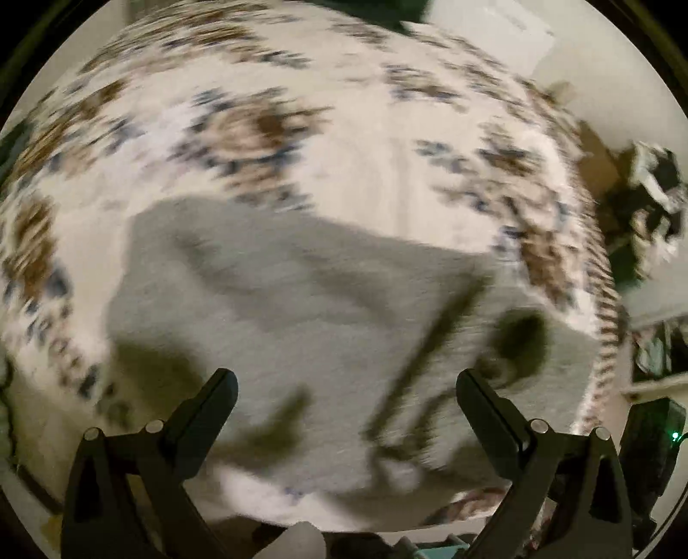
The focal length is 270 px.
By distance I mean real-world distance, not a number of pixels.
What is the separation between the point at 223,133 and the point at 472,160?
351 mm

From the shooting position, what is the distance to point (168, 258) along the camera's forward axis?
0.188 meters

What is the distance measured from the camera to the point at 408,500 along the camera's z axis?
0.189 metres

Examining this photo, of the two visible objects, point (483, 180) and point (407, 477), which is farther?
point (483, 180)

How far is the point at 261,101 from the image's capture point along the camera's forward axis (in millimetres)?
268

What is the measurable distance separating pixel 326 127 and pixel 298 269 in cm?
19.4

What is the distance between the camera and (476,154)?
34.7cm

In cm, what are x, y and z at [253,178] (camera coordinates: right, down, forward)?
(-9.1, -11.0, 23.2)

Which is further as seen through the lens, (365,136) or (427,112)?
(427,112)

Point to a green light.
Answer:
(675,436)

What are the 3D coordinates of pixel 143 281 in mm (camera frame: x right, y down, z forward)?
(-177, -8, 180)

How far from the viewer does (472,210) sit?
0.303 m

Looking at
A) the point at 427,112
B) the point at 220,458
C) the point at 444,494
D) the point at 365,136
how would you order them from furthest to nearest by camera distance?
1. the point at 427,112
2. the point at 365,136
3. the point at 444,494
4. the point at 220,458

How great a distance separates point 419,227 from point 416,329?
0.110 metres

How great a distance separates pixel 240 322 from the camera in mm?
196

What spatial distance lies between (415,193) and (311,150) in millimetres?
128

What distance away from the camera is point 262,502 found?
166 mm

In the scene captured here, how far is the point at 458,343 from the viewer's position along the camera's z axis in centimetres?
21.7
